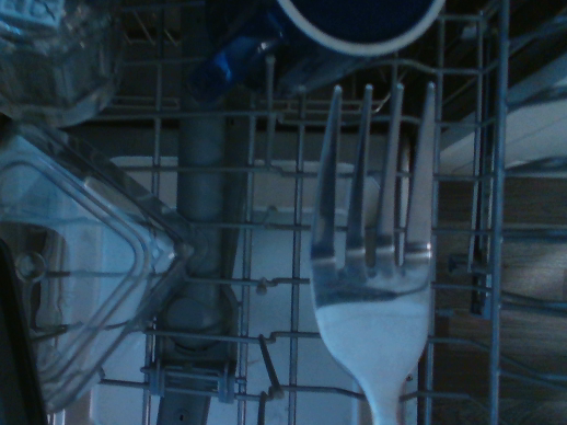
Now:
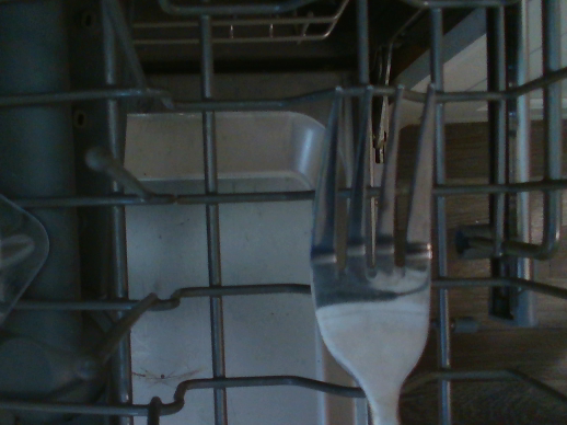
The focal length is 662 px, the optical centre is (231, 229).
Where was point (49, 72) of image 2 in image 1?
[213, 154]
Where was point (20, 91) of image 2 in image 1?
[197, 163]
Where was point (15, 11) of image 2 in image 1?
[198, 121]
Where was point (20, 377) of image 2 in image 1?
[184, 319]
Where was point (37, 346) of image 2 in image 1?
[195, 303]
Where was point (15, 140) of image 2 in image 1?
[192, 190]
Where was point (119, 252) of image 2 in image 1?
[245, 254]
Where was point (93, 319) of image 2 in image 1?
[223, 292]
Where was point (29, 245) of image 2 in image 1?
[196, 247]
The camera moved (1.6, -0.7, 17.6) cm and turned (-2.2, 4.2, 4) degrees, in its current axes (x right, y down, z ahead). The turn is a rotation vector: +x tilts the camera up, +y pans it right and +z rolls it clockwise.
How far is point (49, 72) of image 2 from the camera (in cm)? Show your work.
Match in image 1: (213, 154)
Lens distortion: small
With the camera's turn undone = (213, 154) rotated by (2.2, -4.2, -4) degrees = (158, 131)
Disparity in x = 158 − 49 = 109 px
Pixels from centre = 158 − 231 = -73 px
Depth = (focal length × move right − pixels from centre × move ahead) ÷ disparity = (662 × 1.6 − (-73) × 17.6) ÷ 109 = (1059.2 − (-1284.8)) ÷ 109 = 2344 ÷ 109 = 21.5 cm
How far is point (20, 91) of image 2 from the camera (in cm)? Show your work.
Match in image 1: (197, 163)
Lens distortion: small
With the camera's turn undone = (197, 163) rotated by (2.2, -4.2, -4) degrees = (142, 141)
Disparity in x = 142 − 20 = 122 px
Pixels from centre = 142 − 231 = -89 px
Depth = (focal length × move right − pixels from centre × move ahead) ÷ disparity = (662 × 1.6 − (-89) × 17.6) ÷ 122 = (1059.2 − (-1566.4)) ÷ 122 = 2625.6 ÷ 122 = 21.5 cm
